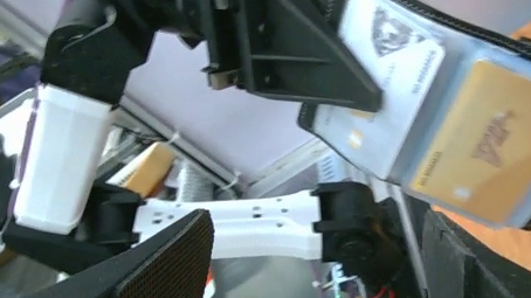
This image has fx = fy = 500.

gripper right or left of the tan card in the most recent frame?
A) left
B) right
A
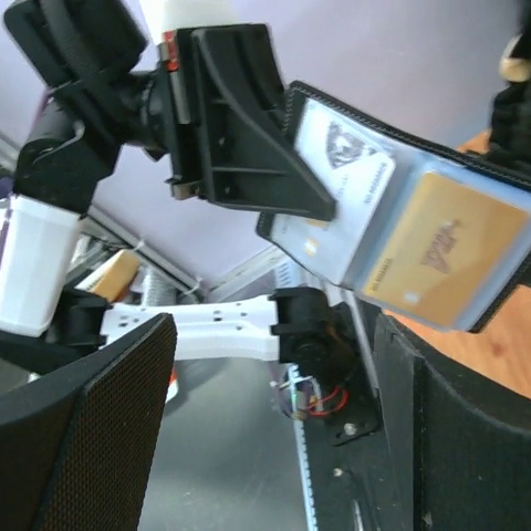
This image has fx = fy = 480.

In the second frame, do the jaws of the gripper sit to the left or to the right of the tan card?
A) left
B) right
A
